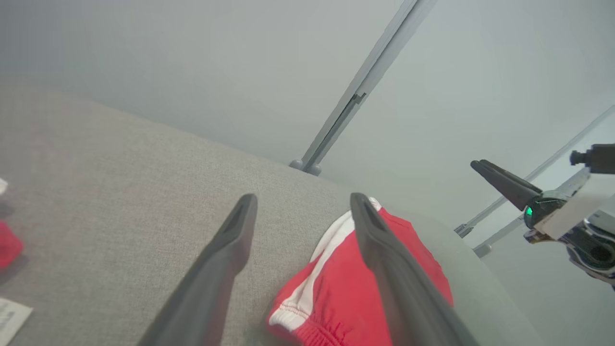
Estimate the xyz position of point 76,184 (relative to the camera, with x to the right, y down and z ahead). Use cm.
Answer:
(-18.5, 0.1, 18.2)

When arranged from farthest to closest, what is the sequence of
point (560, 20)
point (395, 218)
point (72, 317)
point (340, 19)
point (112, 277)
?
1. point (560, 20)
2. point (340, 19)
3. point (395, 218)
4. point (112, 277)
5. point (72, 317)

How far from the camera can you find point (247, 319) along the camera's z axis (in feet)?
0.572

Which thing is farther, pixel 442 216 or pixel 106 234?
pixel 442 216

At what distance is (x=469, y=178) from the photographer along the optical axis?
94.4cm

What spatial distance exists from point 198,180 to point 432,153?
2.622 feet

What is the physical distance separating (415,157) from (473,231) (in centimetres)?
68.5

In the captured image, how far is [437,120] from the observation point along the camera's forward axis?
2.414ft

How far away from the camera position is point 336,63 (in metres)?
0.559

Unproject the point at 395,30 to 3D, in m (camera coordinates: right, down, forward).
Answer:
(0.208, -0.360, 0.544)

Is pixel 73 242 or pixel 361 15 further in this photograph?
pixel 361 15

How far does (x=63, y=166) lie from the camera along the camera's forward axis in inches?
7.39

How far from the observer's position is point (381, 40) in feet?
1.802

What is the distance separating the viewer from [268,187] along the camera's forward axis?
12.44 inches

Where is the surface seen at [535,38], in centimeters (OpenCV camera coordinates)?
(63.5, -40.4, 61.2)

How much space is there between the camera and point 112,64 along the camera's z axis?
0.452m

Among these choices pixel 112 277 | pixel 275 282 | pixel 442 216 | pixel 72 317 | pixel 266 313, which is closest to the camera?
pixel 72 317

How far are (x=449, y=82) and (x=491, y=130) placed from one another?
0.963 feet

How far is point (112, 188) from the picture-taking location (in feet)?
0.643

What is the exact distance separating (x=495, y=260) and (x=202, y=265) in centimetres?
136.9

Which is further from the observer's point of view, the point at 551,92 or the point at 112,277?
the point at 551,92

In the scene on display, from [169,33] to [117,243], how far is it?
0.453 meters

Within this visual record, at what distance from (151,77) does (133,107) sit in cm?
8.8
